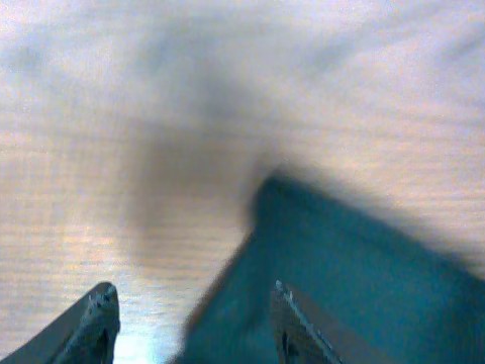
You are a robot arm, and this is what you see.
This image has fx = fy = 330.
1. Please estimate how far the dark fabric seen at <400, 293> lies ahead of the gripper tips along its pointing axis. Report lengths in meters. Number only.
0.066
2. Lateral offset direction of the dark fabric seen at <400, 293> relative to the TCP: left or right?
right
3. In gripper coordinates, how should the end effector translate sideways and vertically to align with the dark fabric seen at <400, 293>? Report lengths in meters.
0.116 right / 0.064 down
